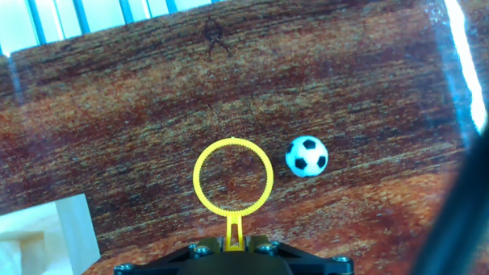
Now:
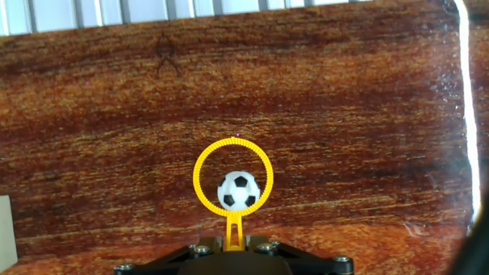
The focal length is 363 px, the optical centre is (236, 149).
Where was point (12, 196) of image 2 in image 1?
[88, 194]
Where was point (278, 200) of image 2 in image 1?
[343, 162]
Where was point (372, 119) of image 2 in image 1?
[421, 71]
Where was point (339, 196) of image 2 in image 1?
[402, 149]
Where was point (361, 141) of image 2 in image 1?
[414, 93]
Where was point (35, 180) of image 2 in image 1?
[108, 175]
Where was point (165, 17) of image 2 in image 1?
[209, 1]
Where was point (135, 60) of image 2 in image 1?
[187, 47]
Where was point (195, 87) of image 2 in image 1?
[247, 64]
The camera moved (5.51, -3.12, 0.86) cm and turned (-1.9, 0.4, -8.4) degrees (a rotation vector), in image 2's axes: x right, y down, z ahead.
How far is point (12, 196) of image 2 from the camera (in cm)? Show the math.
Same point in image 1: (88, 194)
Lens distortion: small
Without the rotation = (88, 194) rotated by (1.9, -0.4, 8.4) degrees = (81, 160)
Parallax in x = 81 − 12 = 69 px
Pixels from centre = 81 − 236 = -155 px
Depth = (focal length × move right − pixels from centre × move ahead) / parallax = (363 × 5.51 − (-155) × 0.86) / 69 = (2000.13 − (-133.3)) / 69 = 2133.43 / 69 = 30.9 cm
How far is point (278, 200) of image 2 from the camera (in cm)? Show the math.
Same point in image 1: (343, 162)
Lens distortion: small
Without the rotation = (343, 162) rotated by (1.9, -0.4, 8.4) degrees = (338, 165)
Parallax in x = 338 − 278 = 60 px
Pixels from centre = 338 − 236 = 102 px
Depth = (focal length × move right − pixels from centre × move ahead) / parallax = (363 × 5.51 − 102 × 0.86) / 60 = (2000.13 − 87.72) / 60 = 1912.41 / 60 = 31.9 cm
